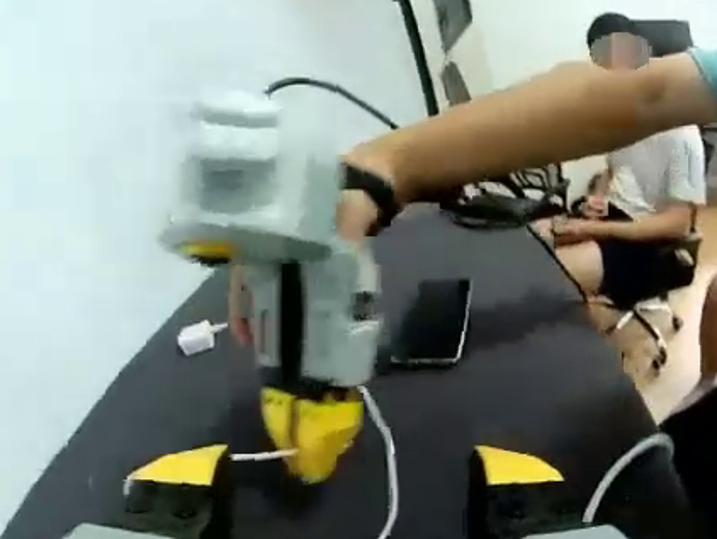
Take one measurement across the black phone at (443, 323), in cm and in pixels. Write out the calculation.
Real size ≈ 7.9 cm
Edges: (401, 323), (468, 323)
Apparent size = 468 - 401 = 67 px
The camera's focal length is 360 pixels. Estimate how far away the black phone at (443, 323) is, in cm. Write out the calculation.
Distance from the camera = focal length × real size / apparent size = 360 × 7.9 / 67 = 42.4 cm
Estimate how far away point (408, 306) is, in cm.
46.0
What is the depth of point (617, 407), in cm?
22.4
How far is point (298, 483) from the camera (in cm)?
26.6
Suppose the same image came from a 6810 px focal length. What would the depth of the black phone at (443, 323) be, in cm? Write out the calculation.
Distance from the camera = focal length × real size / apparent size = 6810 × 7.9 / 67 = 803.0 cm
